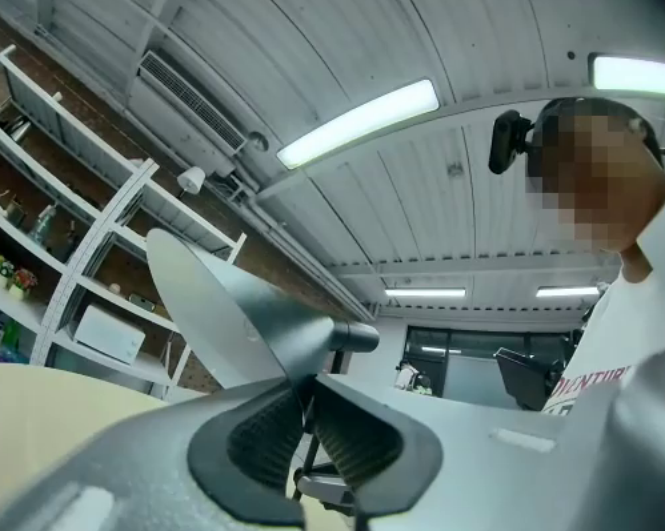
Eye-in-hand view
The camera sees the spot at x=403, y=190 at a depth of 1.95 meters.
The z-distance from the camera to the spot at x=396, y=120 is 1.11 meters.
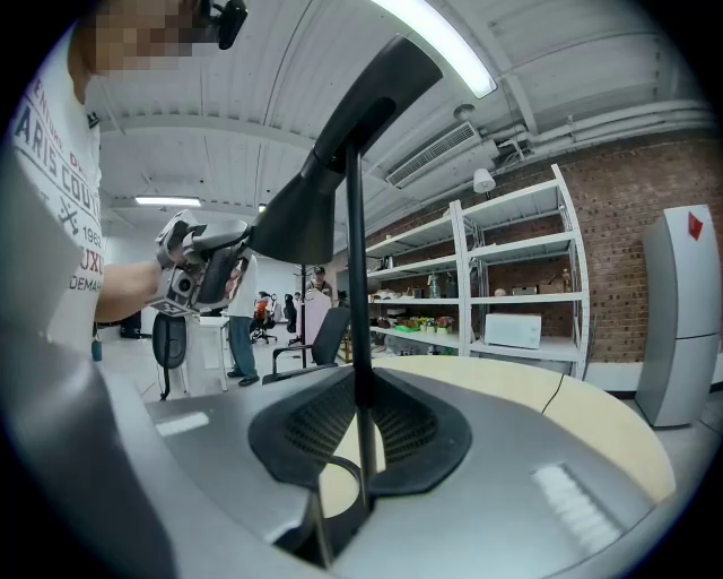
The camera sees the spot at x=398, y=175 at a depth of 2.02 meters.
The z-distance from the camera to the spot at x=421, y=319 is 2.15 meters.
